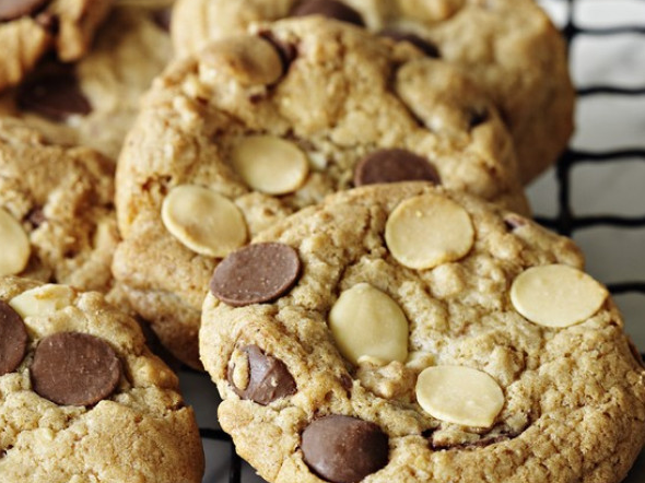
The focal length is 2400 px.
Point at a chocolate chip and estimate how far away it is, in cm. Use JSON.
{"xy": [343, 448], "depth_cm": 43.3}
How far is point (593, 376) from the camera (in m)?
0.45
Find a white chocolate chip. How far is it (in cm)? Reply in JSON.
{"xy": [556, 296], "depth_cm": 46.3}
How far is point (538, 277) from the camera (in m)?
0.47
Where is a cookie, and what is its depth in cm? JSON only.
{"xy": [427, 372], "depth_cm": 44.9}
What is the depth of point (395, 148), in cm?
49.2
